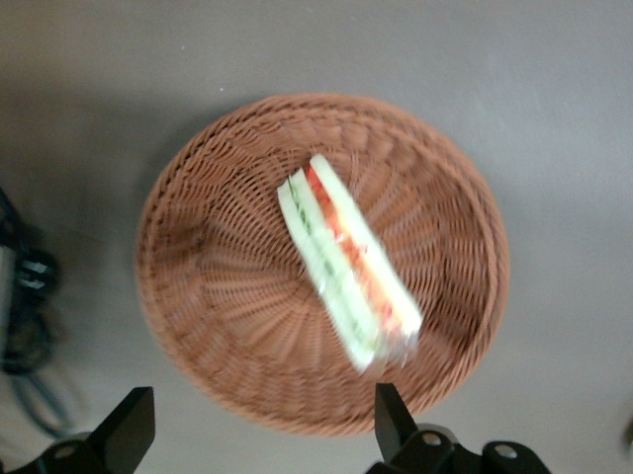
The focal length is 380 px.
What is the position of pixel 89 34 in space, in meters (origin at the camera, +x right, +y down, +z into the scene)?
(-0.183, -0.166, 0.303)

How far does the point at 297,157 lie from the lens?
1.025 ft

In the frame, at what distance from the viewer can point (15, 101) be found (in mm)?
324

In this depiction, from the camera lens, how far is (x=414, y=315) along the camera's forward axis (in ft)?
0.757

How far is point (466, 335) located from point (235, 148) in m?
0.238

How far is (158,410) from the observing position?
422 millimetres

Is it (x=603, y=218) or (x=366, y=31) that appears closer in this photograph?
(x=366, y=31)

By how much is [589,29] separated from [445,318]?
0.811 ft

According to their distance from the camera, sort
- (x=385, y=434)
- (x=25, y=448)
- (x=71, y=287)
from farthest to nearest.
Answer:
(x=25, y=448), (x=71, y=287), (x=385, y=434)

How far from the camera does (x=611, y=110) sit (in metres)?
0.299

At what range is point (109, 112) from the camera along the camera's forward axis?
32.2cm

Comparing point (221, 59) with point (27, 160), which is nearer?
point (221, 59)

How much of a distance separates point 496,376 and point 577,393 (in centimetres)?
8.4

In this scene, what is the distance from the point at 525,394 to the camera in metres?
0.387

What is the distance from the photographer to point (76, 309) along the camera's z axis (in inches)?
15.19

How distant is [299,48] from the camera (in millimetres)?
298

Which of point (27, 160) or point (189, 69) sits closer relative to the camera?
point (189, 69)

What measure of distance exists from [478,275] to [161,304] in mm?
260

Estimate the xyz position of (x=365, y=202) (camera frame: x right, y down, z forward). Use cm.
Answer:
(3.8, -3.2, 31.6)

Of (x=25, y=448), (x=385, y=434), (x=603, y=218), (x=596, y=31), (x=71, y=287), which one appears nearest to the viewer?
(x=385, y=434)

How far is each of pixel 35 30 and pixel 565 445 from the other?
629 millimetres

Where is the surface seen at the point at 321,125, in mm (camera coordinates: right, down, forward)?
(2, -83, 274)

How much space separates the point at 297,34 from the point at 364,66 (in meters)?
0.058
